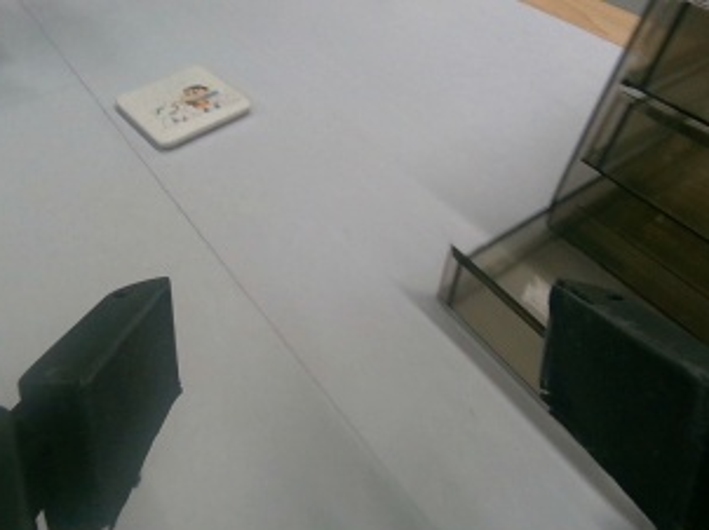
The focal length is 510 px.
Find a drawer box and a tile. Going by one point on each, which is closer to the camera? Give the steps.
Drawer box: pixel (663, 177), depth ≈ 17.4 cm
Tile: pixel (184, 104), depth ≈ 27.8 cm
Compare the depths: 17.4 < 27.8
Closer: drawer box
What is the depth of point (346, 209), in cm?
23.4
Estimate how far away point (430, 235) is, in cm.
22.4
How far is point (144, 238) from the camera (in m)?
0.224
